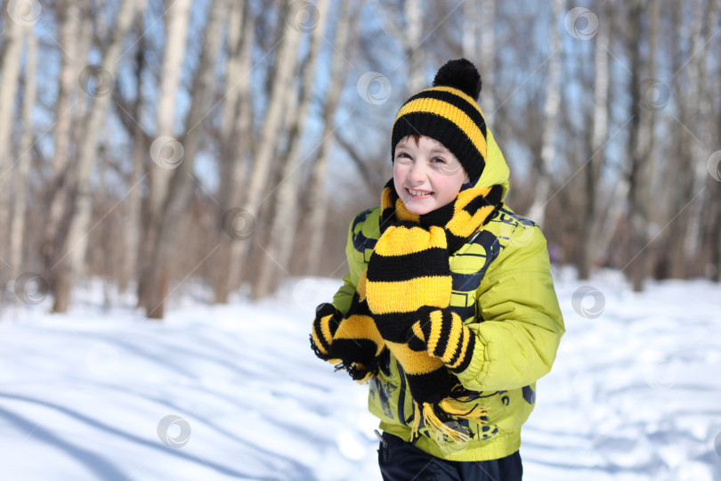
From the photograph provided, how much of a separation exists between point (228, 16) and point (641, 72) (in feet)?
25.0

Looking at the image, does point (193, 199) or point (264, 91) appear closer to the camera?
point (193, 199)

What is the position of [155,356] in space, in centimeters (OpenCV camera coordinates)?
(-155, 88, 430)

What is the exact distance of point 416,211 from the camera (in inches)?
64.6

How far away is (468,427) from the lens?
1.60m

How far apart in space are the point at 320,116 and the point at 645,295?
8615mm

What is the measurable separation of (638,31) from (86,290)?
10.9 meters

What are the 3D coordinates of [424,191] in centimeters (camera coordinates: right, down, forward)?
(18, -14, 163)

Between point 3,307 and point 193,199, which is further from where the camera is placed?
point 193,199

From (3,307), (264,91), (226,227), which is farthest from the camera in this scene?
(264,91)

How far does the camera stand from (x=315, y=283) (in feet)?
40.2

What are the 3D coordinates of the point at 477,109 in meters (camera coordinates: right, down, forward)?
(0.37, -0.41, 1.79)

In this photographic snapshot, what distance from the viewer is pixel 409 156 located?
1691mm

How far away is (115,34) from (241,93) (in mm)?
2814

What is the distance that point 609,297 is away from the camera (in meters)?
10.2

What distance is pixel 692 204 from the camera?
56.4ft

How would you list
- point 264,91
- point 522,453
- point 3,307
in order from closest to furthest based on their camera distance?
1. point 522,453
2. point 3,307
3. point 264,91

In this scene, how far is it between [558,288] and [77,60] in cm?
987

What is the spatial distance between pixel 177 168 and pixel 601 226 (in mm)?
16782

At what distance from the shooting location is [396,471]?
171cm

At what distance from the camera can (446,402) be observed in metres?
1.53

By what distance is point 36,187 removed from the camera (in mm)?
9922

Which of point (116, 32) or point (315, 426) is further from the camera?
point (116, 32)
